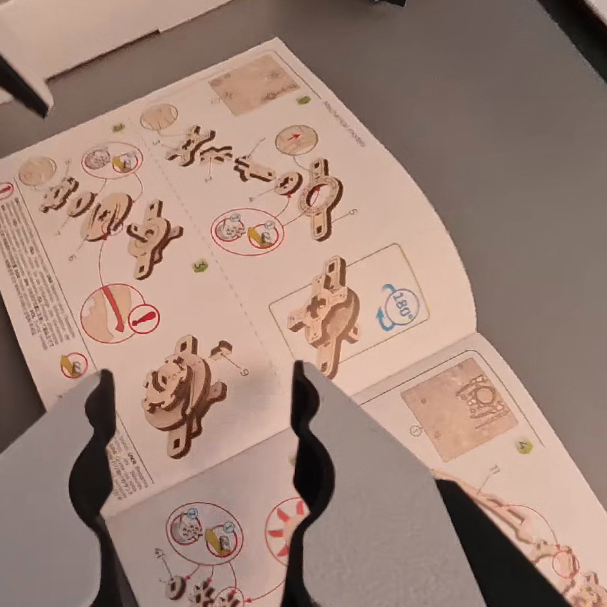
Does the camera see the spot at (489, 334) at a greater distance than the spot at (64, 376)? (Y/N)
Y
Does the camera see the spot at (178, 189) at a greater distance than the spot at (559, 69)? (Y/N)
N
Does the camera see the spot at (595, 65) at a greater distance than the spot at (524, 544)? (Y/N)
Y
So how far away from us is the spot at (307, 224) in this picture, in m? A rough figure will do.
0.20
